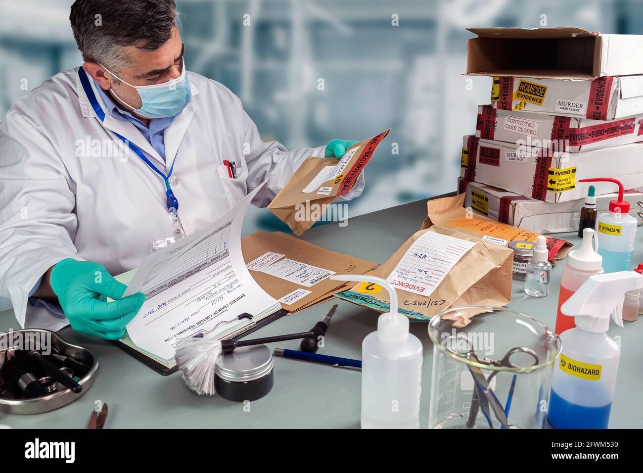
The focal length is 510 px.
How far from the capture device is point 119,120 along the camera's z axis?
1.40m

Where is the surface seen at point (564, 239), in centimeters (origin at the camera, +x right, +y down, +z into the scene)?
(72, 1, 151)

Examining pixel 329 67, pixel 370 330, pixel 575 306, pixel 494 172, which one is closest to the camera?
pixel 575 306

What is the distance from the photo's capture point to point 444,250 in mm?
1132

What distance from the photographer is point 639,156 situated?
1.64 m

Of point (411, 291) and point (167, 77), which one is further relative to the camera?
point (167, 77)

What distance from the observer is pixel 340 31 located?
2.14 meters

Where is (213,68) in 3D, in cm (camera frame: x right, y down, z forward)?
(-43, -67, 202)

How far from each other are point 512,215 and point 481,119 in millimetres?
366

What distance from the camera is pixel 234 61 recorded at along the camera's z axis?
2.04 meters

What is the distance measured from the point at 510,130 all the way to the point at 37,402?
57.3 inches

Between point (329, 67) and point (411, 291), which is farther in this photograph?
point (329, 67)

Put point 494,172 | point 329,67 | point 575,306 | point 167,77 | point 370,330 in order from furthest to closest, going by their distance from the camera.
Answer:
point 329,67
point 494,172
point 167,77
point 370,330
point 575,306

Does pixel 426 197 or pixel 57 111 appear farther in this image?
pixel 426 197

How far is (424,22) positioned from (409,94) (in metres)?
0.31

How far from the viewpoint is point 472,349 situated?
28.8 inches

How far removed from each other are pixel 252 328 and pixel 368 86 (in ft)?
4.99

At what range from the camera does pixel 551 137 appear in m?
1.52

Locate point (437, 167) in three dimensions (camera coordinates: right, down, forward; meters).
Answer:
(0.57, -0.34, 2.50)

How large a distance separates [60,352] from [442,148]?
6.53ft

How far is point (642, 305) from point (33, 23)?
1.91 metres

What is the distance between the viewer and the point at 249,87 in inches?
82.3

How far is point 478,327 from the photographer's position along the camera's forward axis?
2.72 ft
